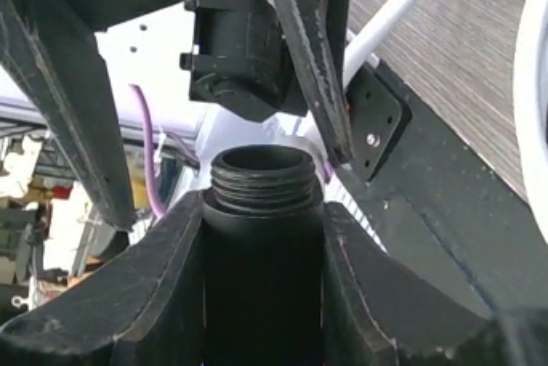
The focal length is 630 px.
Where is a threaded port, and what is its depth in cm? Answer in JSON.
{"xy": [263, 177], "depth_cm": 11.5}
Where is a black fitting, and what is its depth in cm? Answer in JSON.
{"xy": [263, 241], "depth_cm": 11.4}
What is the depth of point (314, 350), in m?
0.12
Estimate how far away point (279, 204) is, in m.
0.11
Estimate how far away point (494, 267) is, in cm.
36.7
